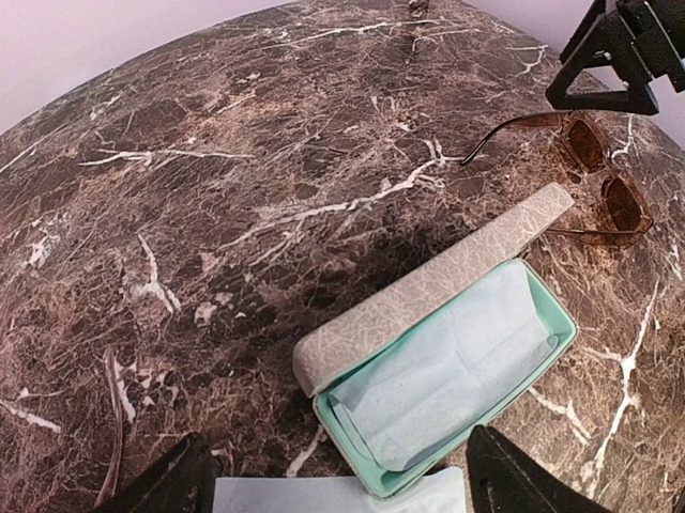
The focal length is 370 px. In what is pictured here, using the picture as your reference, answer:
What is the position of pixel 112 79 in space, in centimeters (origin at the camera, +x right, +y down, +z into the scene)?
(-26.3, -21.3, 34.9)

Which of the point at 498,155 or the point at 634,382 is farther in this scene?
the point at 498,155

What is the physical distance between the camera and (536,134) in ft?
1.038

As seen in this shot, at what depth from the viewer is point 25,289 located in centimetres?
20.9

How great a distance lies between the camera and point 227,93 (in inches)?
12.79

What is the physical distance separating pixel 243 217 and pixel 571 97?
242 mm

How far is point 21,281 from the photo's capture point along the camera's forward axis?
8.32 inches

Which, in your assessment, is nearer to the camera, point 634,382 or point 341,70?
point 634,382

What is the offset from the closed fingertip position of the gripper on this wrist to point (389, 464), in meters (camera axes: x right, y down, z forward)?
(0.026, 0.050, 0.072)

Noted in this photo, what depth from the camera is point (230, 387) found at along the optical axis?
188 millimetres

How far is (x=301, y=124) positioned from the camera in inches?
11.83

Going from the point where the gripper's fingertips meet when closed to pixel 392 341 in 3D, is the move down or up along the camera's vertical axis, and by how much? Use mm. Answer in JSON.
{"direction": "up", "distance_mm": 25}

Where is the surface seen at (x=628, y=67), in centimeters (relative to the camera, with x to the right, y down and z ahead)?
(17.0, -10.9, 14.3)

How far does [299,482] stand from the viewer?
0.162 meters

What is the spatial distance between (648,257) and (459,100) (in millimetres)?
238

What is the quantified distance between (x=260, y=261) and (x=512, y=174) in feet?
0.712

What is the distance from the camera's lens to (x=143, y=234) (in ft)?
0.778

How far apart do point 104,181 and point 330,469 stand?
0.275 m

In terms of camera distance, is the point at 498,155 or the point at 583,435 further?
the point at 498,155

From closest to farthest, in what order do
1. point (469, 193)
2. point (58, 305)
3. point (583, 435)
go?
point (583, 435), point (58, 305), point (469, 193)

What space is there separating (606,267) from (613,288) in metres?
0.018

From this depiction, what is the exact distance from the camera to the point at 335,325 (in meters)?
0.121

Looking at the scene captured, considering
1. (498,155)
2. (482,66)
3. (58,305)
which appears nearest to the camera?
(58,305)

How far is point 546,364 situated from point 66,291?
31.4 cm

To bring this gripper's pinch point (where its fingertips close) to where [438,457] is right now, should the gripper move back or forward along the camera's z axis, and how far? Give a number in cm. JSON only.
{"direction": "forward", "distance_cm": 6.6}

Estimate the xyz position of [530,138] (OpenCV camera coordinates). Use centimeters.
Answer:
(19.3, -11.7, 31.2)

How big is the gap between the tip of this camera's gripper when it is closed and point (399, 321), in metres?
0.049
